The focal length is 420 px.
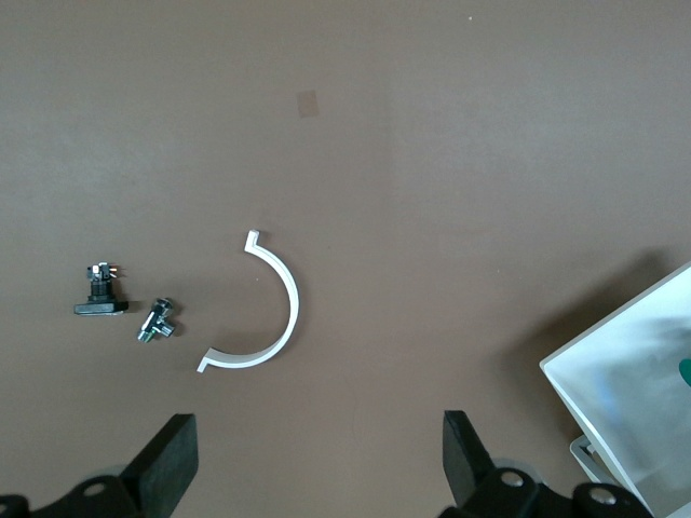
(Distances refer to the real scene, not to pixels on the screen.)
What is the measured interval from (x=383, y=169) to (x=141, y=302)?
34.8 centimetres

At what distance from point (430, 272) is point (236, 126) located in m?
0.295

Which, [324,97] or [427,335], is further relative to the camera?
[427,335]

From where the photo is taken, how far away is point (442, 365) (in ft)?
1.811

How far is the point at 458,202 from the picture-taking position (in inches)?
20.21

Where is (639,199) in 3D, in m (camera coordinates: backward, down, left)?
(-0.514, -0.080, -0.360)

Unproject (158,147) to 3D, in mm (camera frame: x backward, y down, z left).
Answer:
(-498, -139, 228)

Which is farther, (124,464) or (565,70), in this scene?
(124,464)

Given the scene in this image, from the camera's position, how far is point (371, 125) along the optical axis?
1.626ft

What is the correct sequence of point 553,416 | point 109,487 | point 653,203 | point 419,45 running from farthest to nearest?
point 553,416, point 653,203, point 419,45, point 109,487

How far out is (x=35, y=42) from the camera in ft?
1.564

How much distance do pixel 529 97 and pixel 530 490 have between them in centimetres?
49.5

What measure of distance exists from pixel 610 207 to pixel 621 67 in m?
0.163

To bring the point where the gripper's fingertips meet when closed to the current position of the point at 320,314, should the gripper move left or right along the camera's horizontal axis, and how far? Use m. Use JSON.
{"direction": "left", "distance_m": 0.027}

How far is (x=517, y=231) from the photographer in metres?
0.520

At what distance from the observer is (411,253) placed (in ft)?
1.721

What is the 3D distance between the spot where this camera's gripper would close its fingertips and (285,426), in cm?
43.9

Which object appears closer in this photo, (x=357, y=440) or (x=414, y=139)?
(x=414, y=139)

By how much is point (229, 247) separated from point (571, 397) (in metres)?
0.457

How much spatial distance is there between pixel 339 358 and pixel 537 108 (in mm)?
393

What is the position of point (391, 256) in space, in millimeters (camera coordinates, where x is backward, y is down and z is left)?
(-525, -9, -53)

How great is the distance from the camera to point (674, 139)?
0.501 m

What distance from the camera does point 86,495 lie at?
10.1 centimetres

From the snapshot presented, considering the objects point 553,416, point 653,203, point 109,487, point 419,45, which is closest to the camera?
point 109,487

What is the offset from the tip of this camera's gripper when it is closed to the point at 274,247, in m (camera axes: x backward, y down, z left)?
(-0.358, -0.082, 0.082)

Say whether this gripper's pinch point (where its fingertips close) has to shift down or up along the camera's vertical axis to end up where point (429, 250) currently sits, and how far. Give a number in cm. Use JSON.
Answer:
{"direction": "up", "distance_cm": 7.8}

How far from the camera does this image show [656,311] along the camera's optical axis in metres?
0.487
